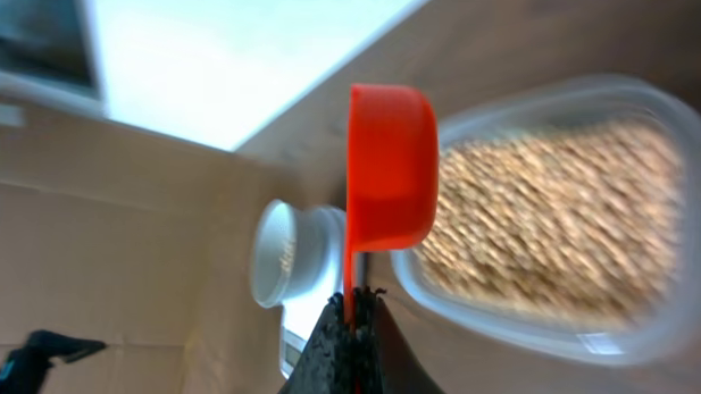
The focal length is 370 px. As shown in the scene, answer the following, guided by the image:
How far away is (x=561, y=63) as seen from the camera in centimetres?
26.5

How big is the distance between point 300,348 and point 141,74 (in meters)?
0.638

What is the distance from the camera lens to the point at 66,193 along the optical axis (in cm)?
97.1

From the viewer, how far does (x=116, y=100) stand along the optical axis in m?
0.908

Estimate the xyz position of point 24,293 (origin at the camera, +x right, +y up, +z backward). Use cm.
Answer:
(-82.2, -24.4, -90.9)

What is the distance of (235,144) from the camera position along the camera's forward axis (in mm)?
1098

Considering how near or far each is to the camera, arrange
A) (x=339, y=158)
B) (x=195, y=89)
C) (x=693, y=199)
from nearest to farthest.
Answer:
(x=693, y=199) < (x=339, y=158) < (x=195, y=89)

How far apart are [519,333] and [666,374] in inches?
2.97

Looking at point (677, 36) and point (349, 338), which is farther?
point (677, 36)

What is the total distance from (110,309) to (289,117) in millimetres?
749

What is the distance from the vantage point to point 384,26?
48.9cm

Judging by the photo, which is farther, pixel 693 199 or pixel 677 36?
pixel 677 36

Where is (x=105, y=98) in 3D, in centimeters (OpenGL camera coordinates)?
(-61.3, 24.7, -90.5)

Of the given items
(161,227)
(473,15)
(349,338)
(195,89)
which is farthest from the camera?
(161,227)

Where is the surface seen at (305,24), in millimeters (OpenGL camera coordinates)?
(-63, 239, -507)

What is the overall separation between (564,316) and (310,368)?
16.1cm

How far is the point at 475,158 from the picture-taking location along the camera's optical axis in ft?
0.774

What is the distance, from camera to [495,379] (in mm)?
252

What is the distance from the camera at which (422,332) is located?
0.320 m

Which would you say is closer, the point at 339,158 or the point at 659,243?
the point at 659,243

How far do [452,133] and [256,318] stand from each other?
21.62 inches

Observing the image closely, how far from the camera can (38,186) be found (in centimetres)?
94.3

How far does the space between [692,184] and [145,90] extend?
3.029 ft
